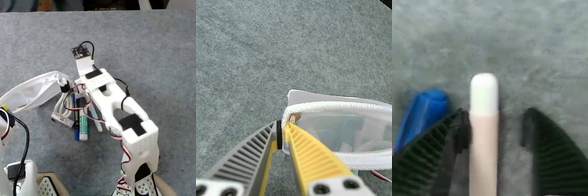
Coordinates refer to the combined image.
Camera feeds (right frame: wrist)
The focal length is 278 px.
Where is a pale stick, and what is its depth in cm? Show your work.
Pixel: (483, 122)
Opposite edges: (469, 152), (497, 153)
Span in the image = √((497 - 469)² + (153 - 152)²) = 28 px
Physical span ≈ 1.2 cm
Depth = focal length · physical span / span in the image = 278 · 1.2 / 28 = 11.9 cm
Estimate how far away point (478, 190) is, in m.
0.116
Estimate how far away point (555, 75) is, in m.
0.111
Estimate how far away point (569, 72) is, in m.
0.110
